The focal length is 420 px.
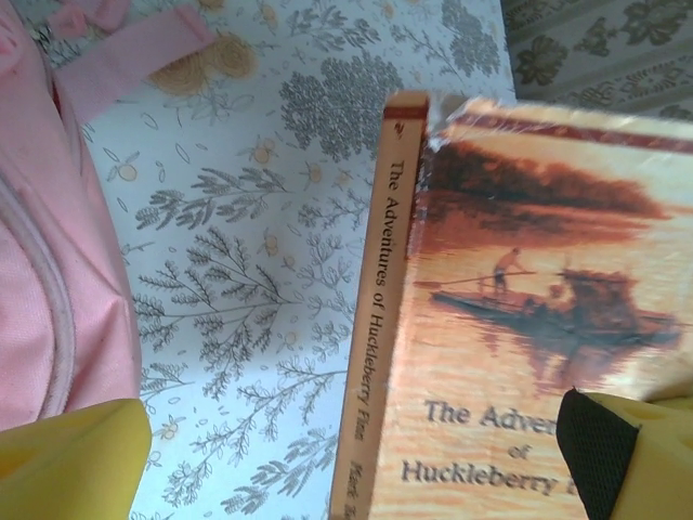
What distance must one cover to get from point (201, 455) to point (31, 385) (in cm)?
12.5

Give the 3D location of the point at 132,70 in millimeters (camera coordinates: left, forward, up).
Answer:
(123, 236, 107)

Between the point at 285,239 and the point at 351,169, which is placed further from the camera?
the point at 351,169

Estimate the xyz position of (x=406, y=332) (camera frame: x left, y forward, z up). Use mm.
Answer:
(-19, 140, -24)

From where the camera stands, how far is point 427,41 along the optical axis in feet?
1.441

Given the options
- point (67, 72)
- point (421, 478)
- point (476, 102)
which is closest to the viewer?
point (476, 102)

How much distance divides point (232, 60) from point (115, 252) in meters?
0.161

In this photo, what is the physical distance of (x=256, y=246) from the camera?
0.936 ft

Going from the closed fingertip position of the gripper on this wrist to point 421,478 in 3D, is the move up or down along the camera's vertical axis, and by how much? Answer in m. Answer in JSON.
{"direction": "down", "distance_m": 0.044}

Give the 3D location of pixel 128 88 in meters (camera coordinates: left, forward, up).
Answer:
(0.124, 0.234, 0.097)

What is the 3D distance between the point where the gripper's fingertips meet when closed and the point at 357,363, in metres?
0.054

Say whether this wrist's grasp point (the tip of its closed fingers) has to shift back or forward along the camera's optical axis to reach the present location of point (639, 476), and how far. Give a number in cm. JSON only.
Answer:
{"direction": "back", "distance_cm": 2.3}

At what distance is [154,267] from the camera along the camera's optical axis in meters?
0.239

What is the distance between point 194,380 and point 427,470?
0.515ft

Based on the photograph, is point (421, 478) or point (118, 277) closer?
point (421, 478)

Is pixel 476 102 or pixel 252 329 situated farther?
pixel 252 329

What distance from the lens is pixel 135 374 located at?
18.4 cm

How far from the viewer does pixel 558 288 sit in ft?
0.457

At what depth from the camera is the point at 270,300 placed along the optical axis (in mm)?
290

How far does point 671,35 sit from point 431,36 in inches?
11.54

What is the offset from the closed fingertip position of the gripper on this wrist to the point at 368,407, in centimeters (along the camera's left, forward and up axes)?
(-0.5, 5.4, -1.7)

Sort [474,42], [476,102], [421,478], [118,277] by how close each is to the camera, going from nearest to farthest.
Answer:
[476,102] → [421,478] → [118,277] → [474,42]

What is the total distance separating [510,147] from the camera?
0.129 meters

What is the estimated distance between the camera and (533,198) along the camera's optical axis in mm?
133

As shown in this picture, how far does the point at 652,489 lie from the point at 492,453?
8.9 centimetres

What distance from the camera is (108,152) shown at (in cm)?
22.6

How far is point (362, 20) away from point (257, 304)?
0.881 ft
